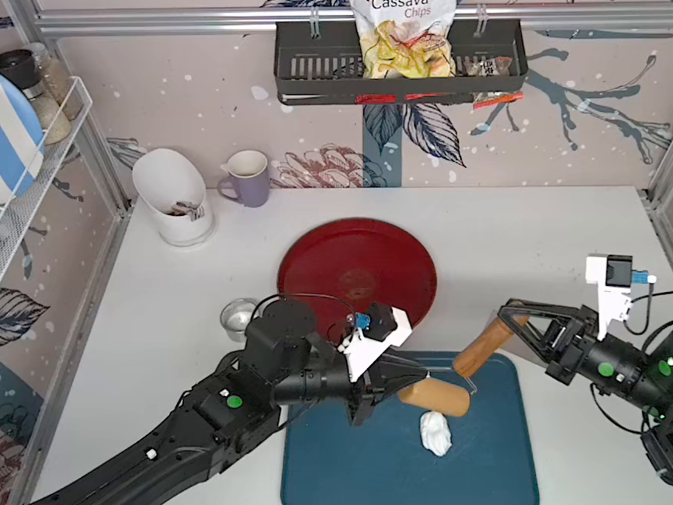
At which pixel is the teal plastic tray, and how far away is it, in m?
(454, 439), 0.877 m
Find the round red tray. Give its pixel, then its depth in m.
(338, 269), 1.112 m
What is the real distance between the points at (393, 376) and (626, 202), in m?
0.819
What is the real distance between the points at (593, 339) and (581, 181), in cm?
75.6
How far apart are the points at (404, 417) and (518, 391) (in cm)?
19.9
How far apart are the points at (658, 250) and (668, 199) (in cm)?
17.7
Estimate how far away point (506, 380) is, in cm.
94.9
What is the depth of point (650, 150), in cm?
122.7
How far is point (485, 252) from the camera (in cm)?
112.5
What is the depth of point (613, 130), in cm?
119.0
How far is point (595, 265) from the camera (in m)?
0.616
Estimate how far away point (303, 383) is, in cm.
62.2
